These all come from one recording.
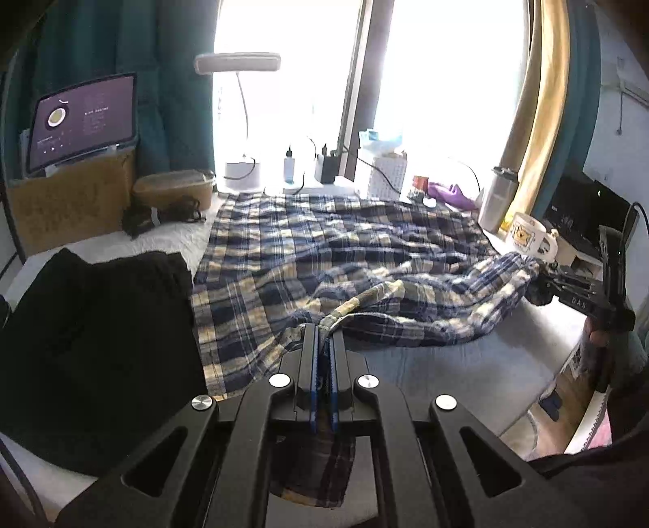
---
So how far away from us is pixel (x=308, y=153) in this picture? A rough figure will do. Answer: 0.57 m.
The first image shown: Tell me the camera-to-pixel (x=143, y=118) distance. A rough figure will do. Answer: 0.31 m.
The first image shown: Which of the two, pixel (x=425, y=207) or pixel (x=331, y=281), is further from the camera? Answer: Pixel (x=425, y=207).
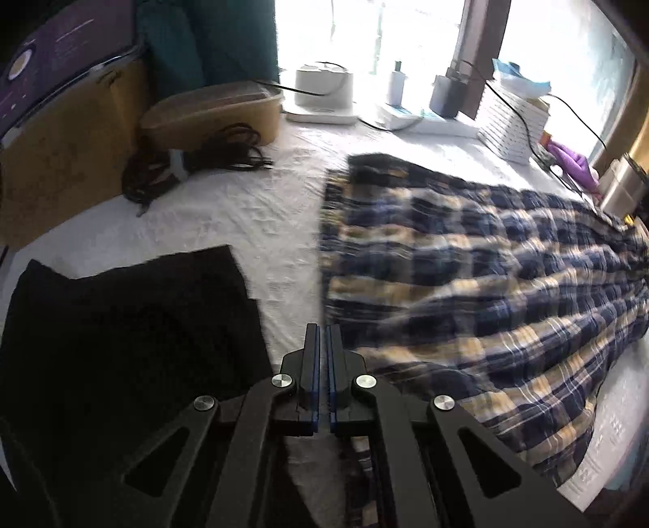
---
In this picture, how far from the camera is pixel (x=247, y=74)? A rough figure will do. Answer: 0.22 m.
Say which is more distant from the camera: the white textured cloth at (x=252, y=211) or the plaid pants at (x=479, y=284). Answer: The white textured cloth.
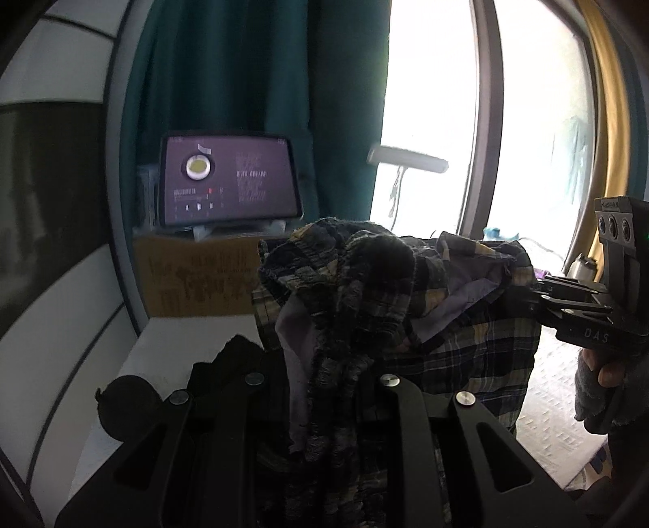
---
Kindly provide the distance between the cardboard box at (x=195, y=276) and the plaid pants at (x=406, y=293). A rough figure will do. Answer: 0.33 m.
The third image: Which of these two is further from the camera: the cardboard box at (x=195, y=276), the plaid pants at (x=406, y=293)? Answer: The cardboard box.
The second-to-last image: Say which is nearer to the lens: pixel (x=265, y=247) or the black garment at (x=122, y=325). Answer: The black garment at (x=122, y=325).
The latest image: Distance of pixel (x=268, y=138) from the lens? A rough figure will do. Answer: 0.39 m.
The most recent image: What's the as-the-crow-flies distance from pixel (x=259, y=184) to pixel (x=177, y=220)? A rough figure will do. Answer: 0.14 m.
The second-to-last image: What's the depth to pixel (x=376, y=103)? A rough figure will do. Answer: 0.29 m.
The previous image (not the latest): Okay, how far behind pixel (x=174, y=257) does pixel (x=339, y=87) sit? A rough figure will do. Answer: 0.12 m.
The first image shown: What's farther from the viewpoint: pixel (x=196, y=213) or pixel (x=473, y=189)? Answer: Pixel (x=473, y=189).
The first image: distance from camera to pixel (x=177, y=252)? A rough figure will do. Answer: 0.30 m.
